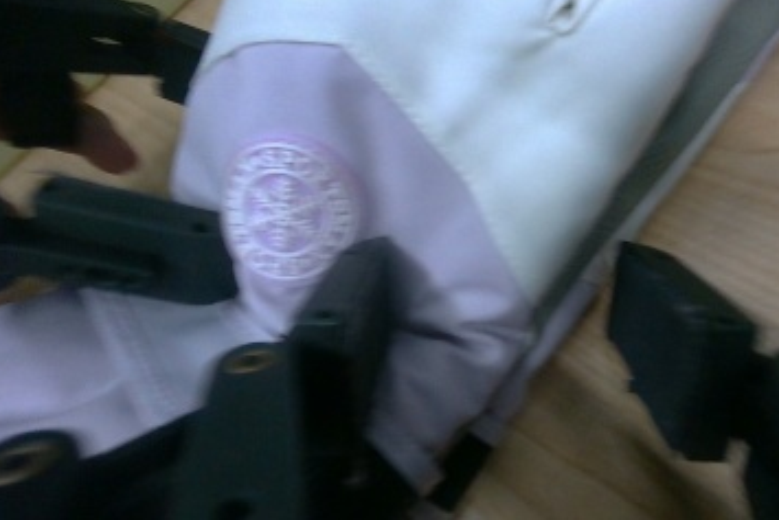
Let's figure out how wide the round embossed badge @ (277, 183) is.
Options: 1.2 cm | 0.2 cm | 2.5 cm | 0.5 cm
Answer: 2.5 cm
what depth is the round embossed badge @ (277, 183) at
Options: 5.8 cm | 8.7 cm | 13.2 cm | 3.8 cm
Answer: 8.7 cm
